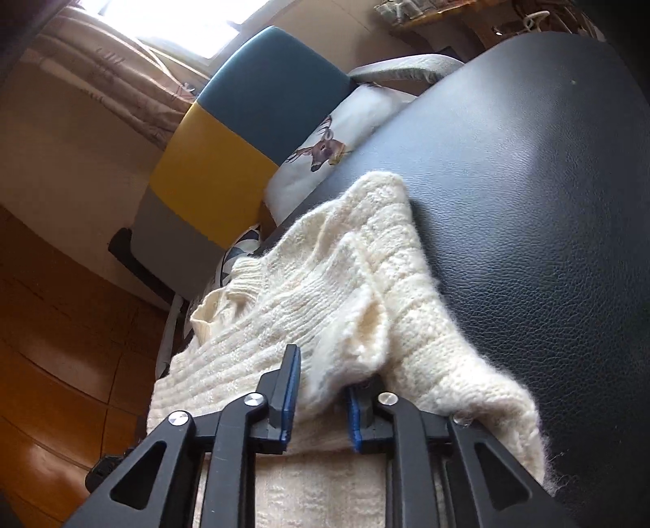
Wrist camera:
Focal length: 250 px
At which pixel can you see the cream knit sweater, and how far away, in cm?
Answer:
[341, 284], 13.3 cm
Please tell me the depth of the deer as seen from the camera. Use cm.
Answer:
54.8 cm
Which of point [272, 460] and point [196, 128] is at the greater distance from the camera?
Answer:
point [196, 128]
